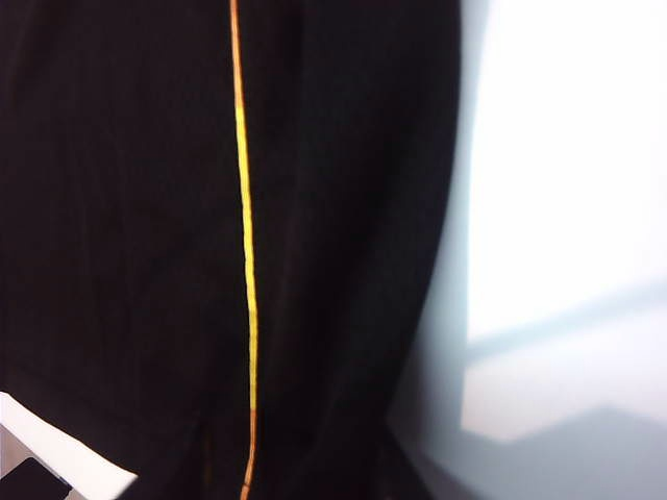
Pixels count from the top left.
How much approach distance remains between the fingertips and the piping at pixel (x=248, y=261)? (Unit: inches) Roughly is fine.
I'd say 2 inches.
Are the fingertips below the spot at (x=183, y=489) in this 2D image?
No.
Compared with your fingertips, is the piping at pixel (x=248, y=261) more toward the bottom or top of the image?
The piping at pixel (x=248, y=261) is nearer the top of the image than the fingertips.
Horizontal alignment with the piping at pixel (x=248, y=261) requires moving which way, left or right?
My answer: left.
